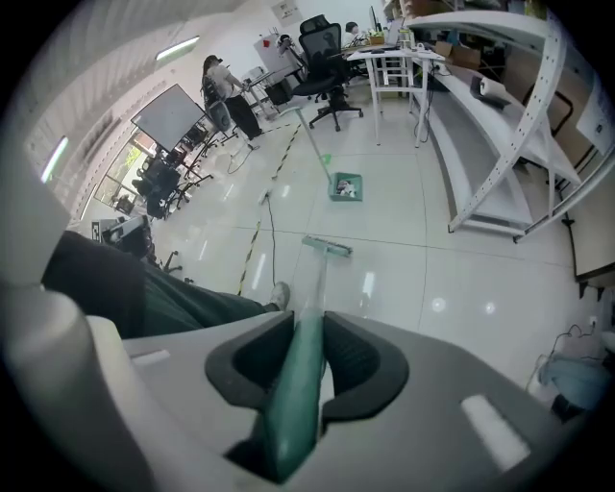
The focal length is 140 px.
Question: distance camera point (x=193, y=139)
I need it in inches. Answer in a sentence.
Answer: Point (x=193, y=139) lies at roughly 93.3 inches from the camera.

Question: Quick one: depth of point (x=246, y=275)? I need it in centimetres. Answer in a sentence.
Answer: From the lens, point (x=246, y=275) is about 111.4 centimetres away.

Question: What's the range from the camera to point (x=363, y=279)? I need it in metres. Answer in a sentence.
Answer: The distance between the lens and point (x=363, y=279) is 0.798 metres.

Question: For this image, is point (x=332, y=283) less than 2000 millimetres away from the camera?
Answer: yes

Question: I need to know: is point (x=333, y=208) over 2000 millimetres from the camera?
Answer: no

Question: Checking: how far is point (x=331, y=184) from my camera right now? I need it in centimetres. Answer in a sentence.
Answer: The camera sees point (x=331, y=184) at a depth of 100.4 centimetres.

